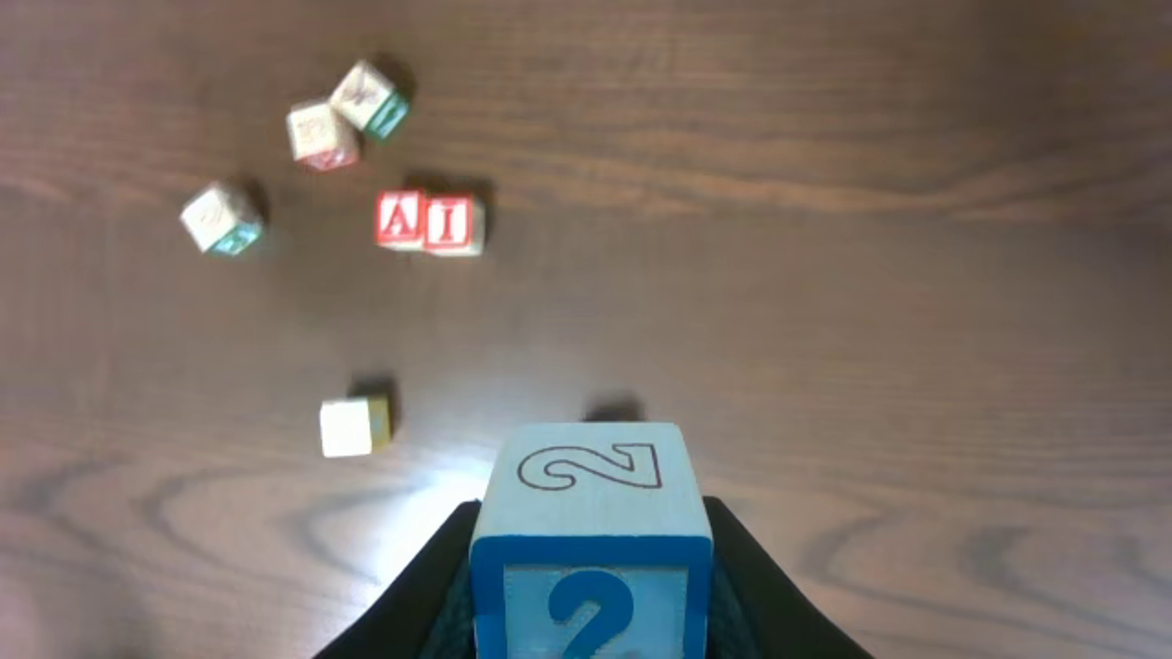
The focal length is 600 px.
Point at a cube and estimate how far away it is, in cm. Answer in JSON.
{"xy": [222, 220], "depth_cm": 37.6}
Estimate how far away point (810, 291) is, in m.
0.361
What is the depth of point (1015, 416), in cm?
34.5
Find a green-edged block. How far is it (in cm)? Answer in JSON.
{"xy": [389, 118], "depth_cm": 38.1}
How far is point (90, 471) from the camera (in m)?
0.416
